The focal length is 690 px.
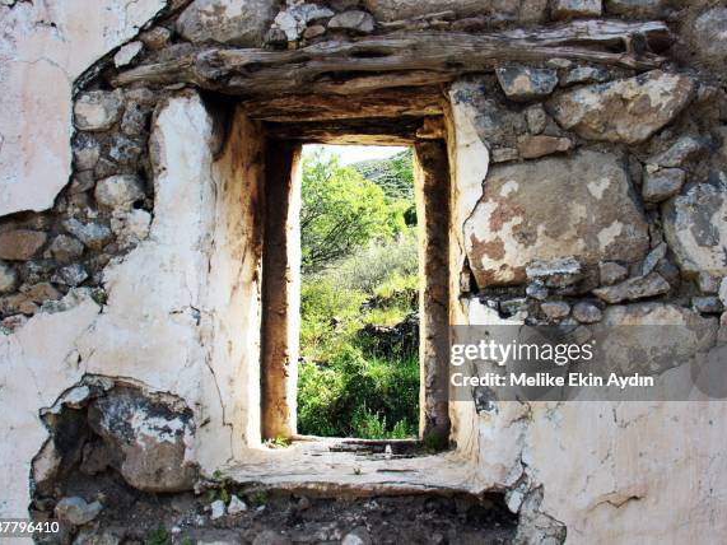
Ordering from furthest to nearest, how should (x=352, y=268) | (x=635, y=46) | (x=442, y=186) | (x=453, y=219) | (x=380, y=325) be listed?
1. (x=352, y=268)
2. (x=380, y=325)
3. (x=442, y=186)
4. (x=453, y=219)
5. (x=635, y=46)

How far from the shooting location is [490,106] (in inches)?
84.8

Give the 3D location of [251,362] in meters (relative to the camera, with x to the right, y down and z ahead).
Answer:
(-0.44, 0.35, 2.68)

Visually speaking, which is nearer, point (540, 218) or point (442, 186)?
point (540, 218)

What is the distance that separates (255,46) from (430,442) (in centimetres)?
166

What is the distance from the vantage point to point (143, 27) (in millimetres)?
2291

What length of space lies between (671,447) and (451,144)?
121 cm

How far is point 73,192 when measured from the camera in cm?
230

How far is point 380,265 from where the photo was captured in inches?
459

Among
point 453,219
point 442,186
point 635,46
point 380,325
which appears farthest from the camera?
point 380,325

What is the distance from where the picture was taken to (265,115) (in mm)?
2624

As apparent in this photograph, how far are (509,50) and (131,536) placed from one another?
1930 mm

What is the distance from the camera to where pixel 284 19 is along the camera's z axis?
2214 mm

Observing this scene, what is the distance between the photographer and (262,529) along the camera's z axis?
7.17 feet

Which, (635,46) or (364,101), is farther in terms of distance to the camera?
(364,101)

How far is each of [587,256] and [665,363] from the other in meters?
0.39

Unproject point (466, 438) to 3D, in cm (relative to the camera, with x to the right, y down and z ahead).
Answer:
(35, 56, 234)

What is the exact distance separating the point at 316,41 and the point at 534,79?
0.70 meters

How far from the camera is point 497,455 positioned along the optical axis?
6.87 ft

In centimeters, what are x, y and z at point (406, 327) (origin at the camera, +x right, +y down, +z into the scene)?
(53, 68, 847)

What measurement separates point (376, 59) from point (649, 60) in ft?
2.73

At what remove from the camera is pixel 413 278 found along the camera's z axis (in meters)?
10.5

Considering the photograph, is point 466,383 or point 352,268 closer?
point 466,383
